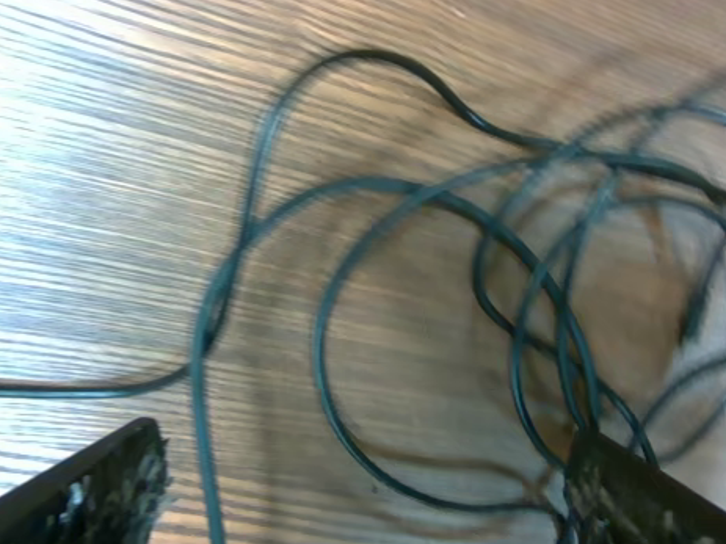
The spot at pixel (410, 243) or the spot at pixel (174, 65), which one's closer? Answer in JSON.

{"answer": "spot at pixel (174, 65)"}

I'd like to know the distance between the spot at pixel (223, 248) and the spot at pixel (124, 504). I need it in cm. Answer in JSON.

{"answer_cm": 9.1}

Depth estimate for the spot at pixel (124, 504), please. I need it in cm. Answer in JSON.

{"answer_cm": 8.2}

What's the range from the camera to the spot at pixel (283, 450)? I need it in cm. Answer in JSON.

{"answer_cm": 17.5}

